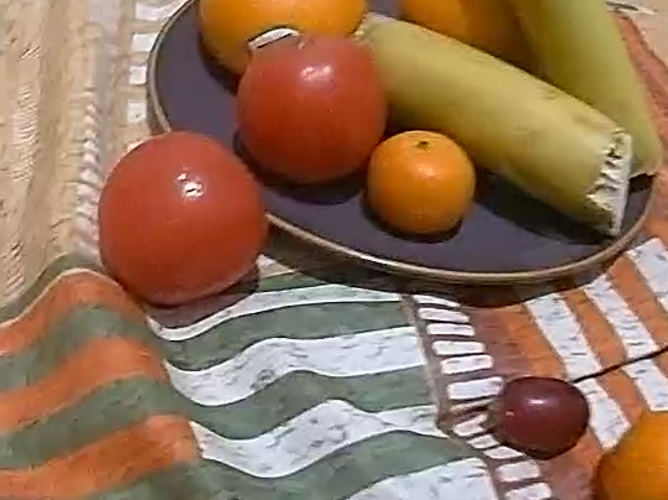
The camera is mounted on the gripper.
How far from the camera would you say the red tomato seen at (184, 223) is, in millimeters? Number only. 194
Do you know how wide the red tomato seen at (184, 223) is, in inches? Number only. 1.7
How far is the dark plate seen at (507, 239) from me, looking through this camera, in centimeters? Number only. 23.9
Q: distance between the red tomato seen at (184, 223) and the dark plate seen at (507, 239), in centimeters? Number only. 11.1
